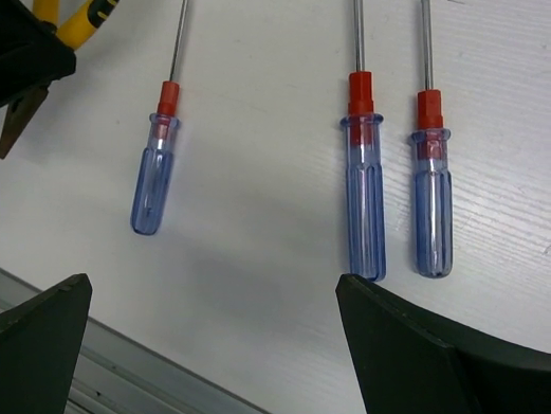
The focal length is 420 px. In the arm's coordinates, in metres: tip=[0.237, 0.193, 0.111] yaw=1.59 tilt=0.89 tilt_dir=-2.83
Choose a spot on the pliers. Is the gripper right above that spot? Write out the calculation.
Pliers: pixel (96, 10)
Spot straight below the gripper: (278, 255)
Offset right in the picture: about -0.084 m
Offset up in the picture: about 0.138 m
Picture right, in the arm's axes = (cos(yaw), sin(yaw)) = (cos(1.59), sin(1.59)) = (-0.019, 1.000)
Picture up, in the arm's axes = (-sin(yaw), cos(yaw)) = (-1.000, -0.019)
Move = offset right * picture right + offset up * picture up = -0.084 * (-0.019, 1.000) + 0.138 * (-1.000, -0.019) = (-0.136, -0.087) m
Goal = tip + move = (0.237, 0.193) + (-0.136, -0.087) = (0.101, 0.106) m
Distance to move = sqrt((-0.136)^2 + (-0.087)^2) = 0.161 m
Lined up (within 0.02 m)? 0.161 >= 0.02, so no
